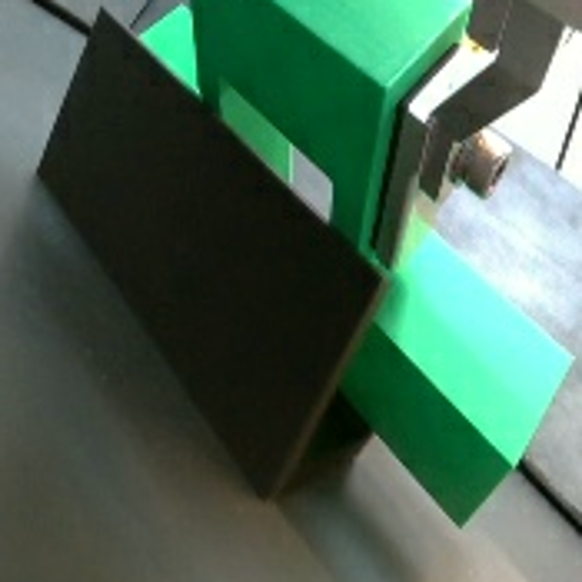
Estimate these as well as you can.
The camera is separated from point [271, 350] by 128 mm.
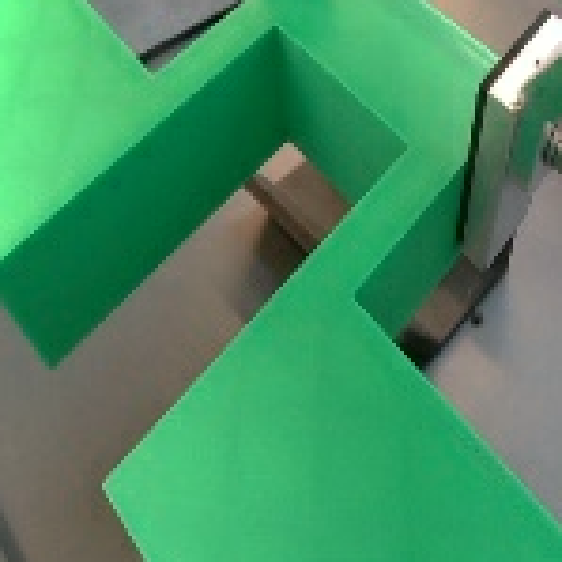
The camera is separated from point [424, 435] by 99 mm.
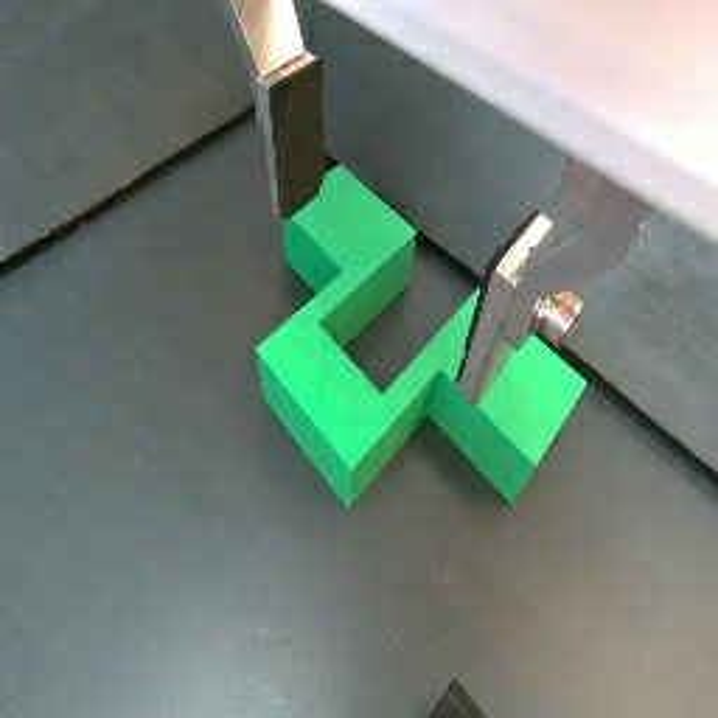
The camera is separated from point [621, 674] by 170 mm.
